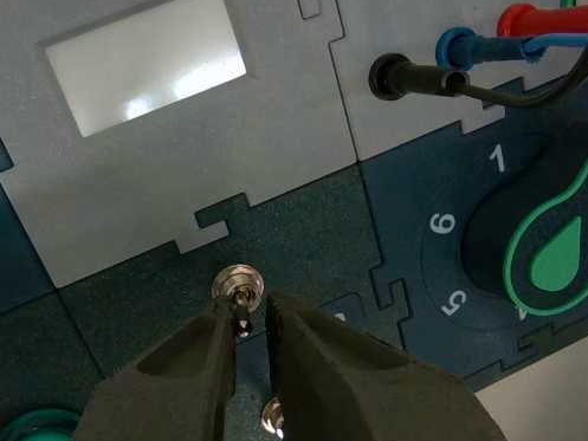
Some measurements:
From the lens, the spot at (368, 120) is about 161 mm away.
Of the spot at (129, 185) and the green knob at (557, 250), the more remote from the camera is the green knob at (557, 250).
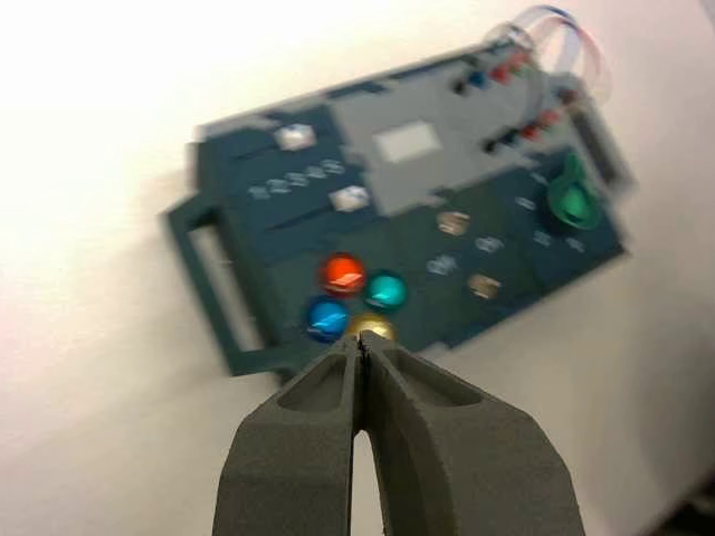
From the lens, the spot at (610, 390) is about 500 mm away.
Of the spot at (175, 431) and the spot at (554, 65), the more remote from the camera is the spot at (554, 65).
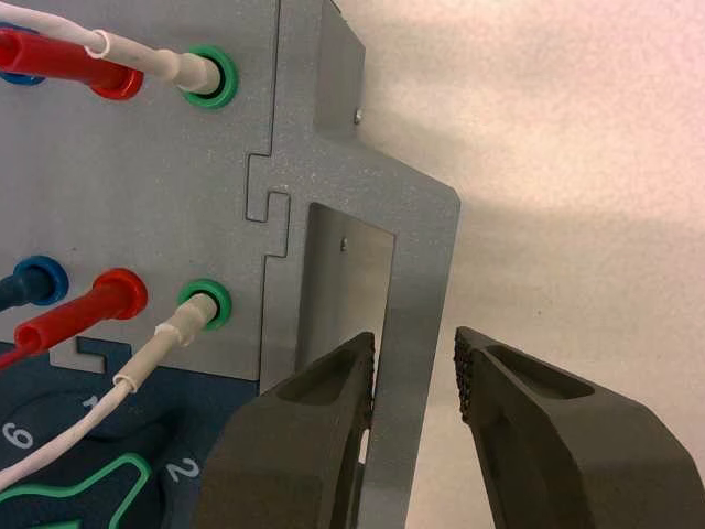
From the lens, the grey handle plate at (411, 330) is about 123 mm away.
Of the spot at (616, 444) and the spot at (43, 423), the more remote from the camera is the spot at (43, 423).
